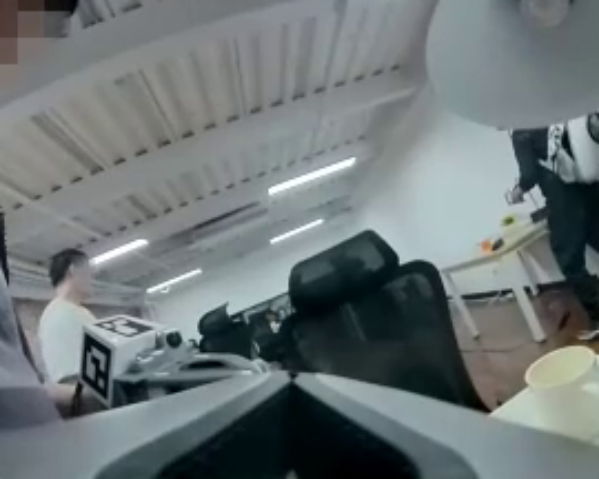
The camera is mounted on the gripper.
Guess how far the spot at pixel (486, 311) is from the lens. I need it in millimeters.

3312 mm

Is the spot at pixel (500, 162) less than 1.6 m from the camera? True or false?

false

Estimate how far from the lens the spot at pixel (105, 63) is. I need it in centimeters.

144.5 cm

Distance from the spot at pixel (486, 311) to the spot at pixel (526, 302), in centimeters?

136.3 cm

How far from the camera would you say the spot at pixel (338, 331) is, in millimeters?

962 mm

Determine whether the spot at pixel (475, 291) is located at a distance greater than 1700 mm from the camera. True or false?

true

